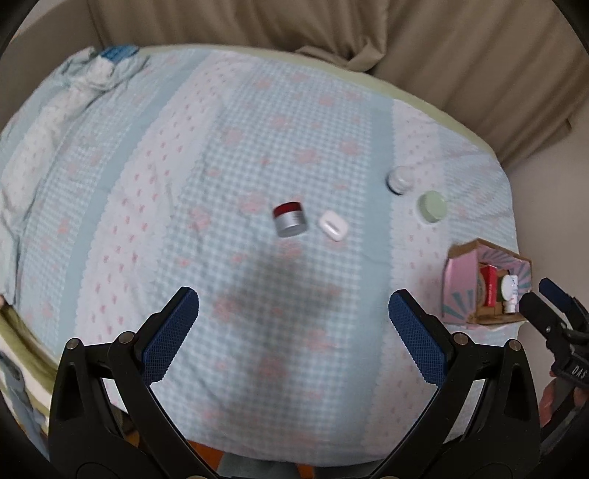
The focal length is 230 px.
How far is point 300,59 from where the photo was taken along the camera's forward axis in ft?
1.952

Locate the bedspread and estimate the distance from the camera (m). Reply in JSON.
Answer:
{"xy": [258, 147], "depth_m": 0.443}

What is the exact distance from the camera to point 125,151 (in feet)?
1.285

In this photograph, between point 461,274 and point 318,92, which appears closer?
point 461,274

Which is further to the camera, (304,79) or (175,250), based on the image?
(304,79)

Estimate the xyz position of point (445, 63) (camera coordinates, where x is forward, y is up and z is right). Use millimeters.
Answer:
(500, 576, 532)

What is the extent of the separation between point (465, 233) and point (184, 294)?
61.7 cm

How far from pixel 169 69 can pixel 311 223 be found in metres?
0.648

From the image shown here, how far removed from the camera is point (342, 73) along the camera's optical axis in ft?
1.953

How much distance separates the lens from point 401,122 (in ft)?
1.808

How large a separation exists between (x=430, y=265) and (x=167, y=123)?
26.69 inches

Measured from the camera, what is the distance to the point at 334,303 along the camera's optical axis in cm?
36.7

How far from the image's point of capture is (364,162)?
0.478 meters

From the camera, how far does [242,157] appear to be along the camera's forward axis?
430 mm

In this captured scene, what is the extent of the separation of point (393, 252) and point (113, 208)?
22.57 inches

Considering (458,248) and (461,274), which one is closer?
(461,274)

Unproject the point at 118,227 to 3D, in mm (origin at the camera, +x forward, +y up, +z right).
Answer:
(339, -1, -337)

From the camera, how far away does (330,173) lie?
0.452m
